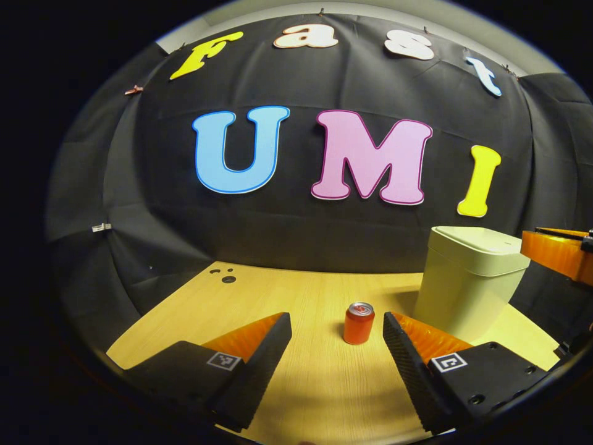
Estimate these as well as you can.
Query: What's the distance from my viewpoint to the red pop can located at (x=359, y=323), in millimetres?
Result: 335 mm
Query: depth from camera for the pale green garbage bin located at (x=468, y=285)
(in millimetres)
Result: 217 mm
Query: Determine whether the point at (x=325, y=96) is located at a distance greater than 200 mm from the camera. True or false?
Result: true
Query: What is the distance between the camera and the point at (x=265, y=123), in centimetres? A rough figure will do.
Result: 56 cm
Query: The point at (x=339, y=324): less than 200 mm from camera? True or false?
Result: false
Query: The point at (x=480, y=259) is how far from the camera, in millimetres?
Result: 196 mm
